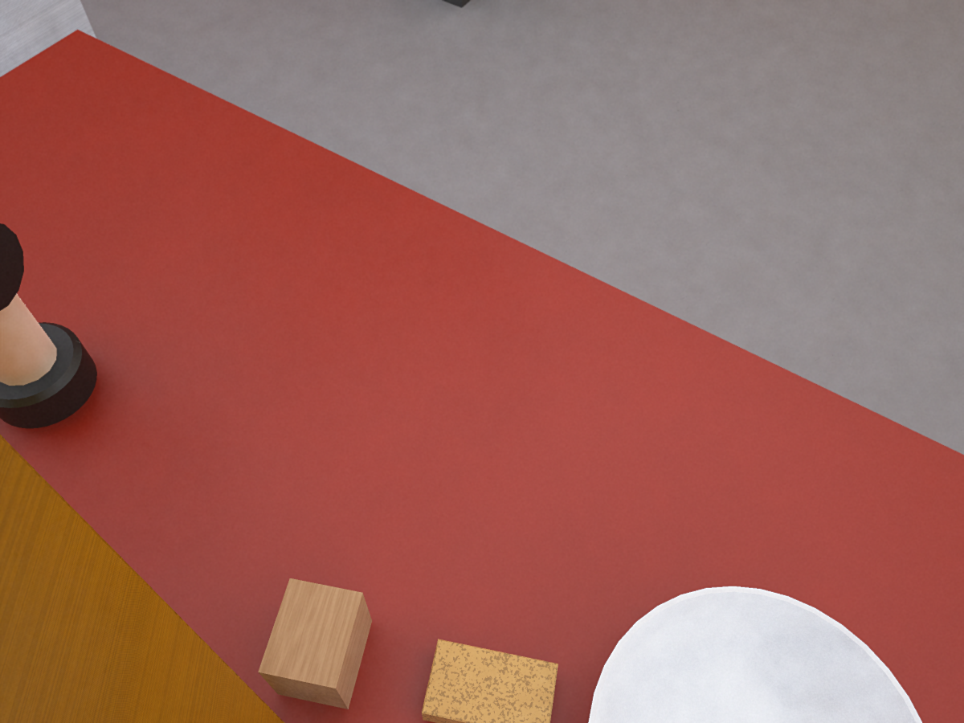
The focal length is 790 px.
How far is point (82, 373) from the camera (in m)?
0.541
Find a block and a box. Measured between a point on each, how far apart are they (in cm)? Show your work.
Block: at (316, 643), depth ≈ 41.5 cm
Box: at (488, 687), depth ≈ 43.4 cm
Offset across the image ≈ 9.5 cm
Depth offset = 43.4 − 41.5 = 1.9 cm
Total distance = √(offset across the image² + depth offset²) = √(9.5² + 1.9²) = 9.7 cm
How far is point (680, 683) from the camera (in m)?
0.447
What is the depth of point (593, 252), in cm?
155.0
